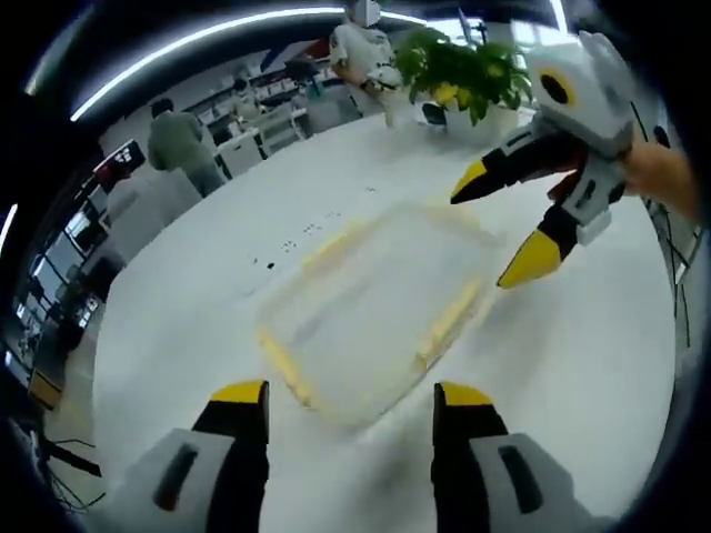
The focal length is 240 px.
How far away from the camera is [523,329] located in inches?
6.57

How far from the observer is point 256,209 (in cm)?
45.4

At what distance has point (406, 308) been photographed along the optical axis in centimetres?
21.6

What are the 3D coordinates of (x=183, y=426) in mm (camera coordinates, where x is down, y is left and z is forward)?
(166, 184, 165)

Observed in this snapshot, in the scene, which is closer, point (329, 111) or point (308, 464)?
point (308, 464)

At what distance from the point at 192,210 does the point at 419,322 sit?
79.3cm

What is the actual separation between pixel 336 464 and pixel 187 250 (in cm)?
50.8

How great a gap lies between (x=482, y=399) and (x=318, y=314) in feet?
0.590

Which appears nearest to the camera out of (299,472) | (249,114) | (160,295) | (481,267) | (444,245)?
(299,472)

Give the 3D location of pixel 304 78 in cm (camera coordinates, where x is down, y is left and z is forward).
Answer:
(-339.5, 81.2, 292.1)

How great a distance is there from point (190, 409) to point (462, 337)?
0.948ft

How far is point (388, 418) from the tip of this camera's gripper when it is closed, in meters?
0.071

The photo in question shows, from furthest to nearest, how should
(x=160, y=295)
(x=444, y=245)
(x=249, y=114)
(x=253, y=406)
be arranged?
(x=249, y=114) → (x=160, y=295) → (x=444, y=245) → (x=253, y=406)

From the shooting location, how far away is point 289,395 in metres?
0.181

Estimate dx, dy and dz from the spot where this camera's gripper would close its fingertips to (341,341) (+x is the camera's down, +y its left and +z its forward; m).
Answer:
(0.010, 0.007, 0.084)

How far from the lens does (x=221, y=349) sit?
0.752ft

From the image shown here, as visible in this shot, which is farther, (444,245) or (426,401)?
(444,245)

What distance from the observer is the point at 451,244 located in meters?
0.257

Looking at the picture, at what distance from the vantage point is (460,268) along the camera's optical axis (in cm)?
23.1

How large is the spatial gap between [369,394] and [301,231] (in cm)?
25.5

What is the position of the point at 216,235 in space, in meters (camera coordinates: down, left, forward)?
(-0.082, 0.284, 0.427)

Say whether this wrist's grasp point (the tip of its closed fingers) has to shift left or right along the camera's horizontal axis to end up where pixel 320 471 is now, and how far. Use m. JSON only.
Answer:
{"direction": "left", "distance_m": 0.021}

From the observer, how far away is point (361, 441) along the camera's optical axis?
144mm

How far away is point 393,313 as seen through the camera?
0.215 metres

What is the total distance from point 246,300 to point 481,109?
0.580 m

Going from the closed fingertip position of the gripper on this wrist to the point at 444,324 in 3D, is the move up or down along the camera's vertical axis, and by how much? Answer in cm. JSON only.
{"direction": "up", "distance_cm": 2.2}

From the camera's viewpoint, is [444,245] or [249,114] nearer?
[444,245]
